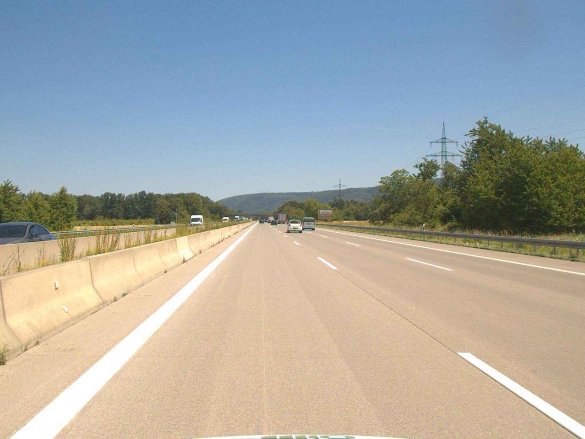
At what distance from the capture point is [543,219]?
175ft

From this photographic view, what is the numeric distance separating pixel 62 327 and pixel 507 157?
5351cm

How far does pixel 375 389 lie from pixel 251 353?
1778 mm

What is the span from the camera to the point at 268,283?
1413 cm

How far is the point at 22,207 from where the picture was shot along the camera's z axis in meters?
62.0

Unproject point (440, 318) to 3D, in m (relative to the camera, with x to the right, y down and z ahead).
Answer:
(2.39, 1.51, 9.58)

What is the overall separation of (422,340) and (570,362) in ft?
5.74

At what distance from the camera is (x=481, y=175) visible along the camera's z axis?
5653 centimetres

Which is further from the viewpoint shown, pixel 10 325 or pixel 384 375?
pixel 10 325

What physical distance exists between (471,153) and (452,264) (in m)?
46.9

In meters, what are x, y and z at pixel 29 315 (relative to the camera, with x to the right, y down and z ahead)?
(-3.26, 1.13, 7.23)

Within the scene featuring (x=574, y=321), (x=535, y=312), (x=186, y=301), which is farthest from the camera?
(x=186, y=301)

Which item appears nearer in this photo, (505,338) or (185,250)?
(505,338)

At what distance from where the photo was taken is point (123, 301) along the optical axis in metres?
10.8

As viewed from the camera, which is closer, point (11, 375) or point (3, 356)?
point (11, 375)

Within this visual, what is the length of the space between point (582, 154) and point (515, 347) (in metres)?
59.1

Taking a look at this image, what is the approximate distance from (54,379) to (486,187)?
53468 mm

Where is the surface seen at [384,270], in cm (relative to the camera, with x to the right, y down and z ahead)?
(283, 148, 1823)

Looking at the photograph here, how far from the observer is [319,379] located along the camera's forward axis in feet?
19.1

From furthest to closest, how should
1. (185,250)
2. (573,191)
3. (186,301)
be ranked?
(573,191), (185,250), (186,301)

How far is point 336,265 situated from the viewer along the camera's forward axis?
1984cm

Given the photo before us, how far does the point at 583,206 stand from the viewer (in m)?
55.0

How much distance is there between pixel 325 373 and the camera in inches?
234
